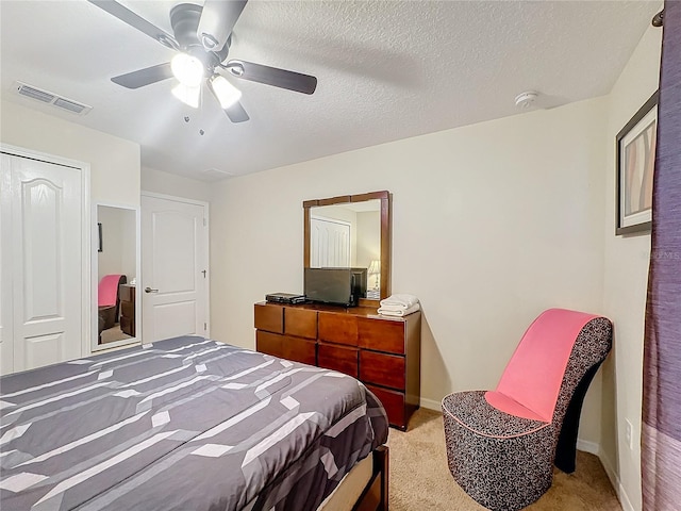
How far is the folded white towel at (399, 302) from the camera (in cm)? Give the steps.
Edge pixels: (381, 300), (419, 302)
True size ≈ 32.2 cm
Size in pixels = √((419 − 381)² + (302 − 300)²) = 38 px
Focal length ≈ 300 px
Distance from the camera = focal length × true size / size in pixels = 300 × 32.2 / 38 = 254.2 cm
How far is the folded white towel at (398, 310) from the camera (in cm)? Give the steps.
Edge pixels: (377, 311), (420, 309)
True size ≈ 35.4 cm
Size in pixels = √((420 − 377)² + (311 − 309)²) = 43 px
Distance from the camera = focal length × true size / size in pixels = 300 × 35.4 / 43 = 247.0 cm
